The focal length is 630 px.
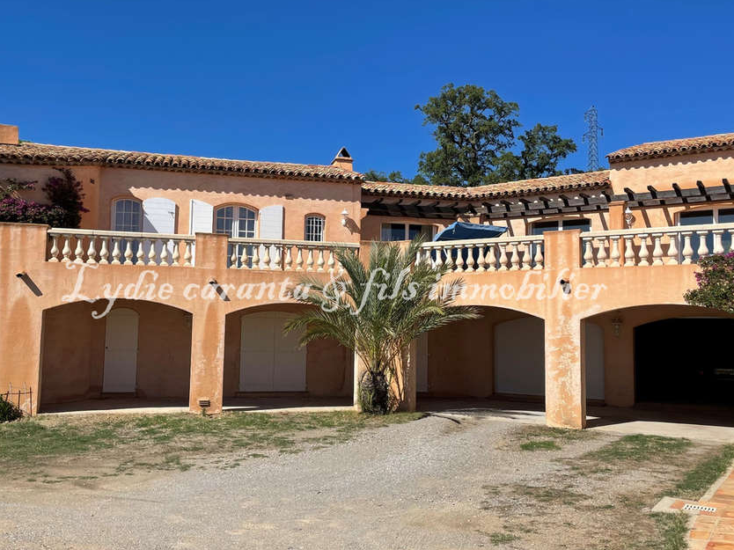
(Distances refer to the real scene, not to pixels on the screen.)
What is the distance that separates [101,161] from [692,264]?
14.7 metres

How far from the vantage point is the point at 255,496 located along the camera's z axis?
8001 millimetres

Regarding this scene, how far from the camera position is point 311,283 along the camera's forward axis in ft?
47.5

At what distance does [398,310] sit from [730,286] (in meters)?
6.27

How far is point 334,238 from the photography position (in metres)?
19.3

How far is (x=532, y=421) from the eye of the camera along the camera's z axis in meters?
13.7

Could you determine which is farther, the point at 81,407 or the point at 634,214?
the point at 634,214

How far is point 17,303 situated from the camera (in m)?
13.7

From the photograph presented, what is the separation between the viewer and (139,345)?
1682 cm

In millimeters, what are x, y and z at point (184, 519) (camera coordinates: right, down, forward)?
(-2011, 2694, 6794)

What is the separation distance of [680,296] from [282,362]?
10.3 meters

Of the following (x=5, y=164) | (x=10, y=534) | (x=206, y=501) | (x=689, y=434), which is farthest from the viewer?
(x=5, y=164)

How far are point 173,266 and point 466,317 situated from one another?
22.1 ft

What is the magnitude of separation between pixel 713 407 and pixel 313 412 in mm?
10402

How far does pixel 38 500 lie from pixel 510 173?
31007 mm

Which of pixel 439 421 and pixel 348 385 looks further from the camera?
pixel 348 385

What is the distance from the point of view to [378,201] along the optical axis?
66.9ft

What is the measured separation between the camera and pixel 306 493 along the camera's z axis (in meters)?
8.24

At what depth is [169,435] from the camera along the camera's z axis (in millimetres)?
12056

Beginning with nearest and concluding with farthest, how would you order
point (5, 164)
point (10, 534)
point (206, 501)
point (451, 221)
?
point (10, 534)
point (206, 501)
point (5, 164)
point (451, 221)

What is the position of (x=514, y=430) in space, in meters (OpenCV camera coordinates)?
(2.92, 3.10, 12.65)

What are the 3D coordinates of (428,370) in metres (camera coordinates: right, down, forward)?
(1.79, 2.84, 18.69)

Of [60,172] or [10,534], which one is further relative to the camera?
[60,172]
